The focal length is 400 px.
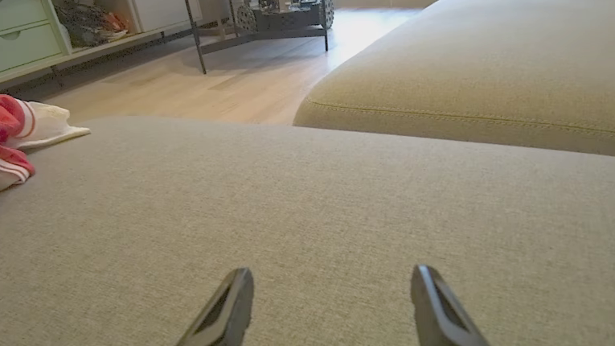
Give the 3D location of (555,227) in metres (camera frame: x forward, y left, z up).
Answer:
(0.210, -0.136, -0.029)

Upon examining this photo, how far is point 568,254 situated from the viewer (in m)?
0.190

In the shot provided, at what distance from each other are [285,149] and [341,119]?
24.2 centimetres

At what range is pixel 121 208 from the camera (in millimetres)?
277

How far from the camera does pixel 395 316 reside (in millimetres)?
166

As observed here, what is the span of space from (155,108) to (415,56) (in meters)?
1.245

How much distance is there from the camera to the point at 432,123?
510mm

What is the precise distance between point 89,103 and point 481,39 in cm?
164.1

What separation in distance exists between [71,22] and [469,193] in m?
2.398

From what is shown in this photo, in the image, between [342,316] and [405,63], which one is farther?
[405,63]

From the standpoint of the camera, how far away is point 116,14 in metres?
2.214

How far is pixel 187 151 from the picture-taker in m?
0.355

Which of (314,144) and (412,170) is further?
(314,144)

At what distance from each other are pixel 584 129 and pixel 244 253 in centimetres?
41.5

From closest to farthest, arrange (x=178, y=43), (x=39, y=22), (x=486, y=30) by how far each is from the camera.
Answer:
1. (x=486, y=30)
2. (x=39, y=22)
3. (x=178, y=43)

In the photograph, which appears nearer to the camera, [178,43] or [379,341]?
[379,341]

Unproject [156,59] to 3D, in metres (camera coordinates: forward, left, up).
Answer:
(2.365, 0.856, 0.639)

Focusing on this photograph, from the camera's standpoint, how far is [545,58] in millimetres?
573

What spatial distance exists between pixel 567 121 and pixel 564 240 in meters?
0.304

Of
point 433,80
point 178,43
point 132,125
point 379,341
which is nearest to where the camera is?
point 379,341

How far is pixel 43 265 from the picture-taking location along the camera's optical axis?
0.755 feet

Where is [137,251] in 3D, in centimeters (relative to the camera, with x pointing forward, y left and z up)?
(23.1, 9.8, -4.5)

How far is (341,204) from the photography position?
0.250 m
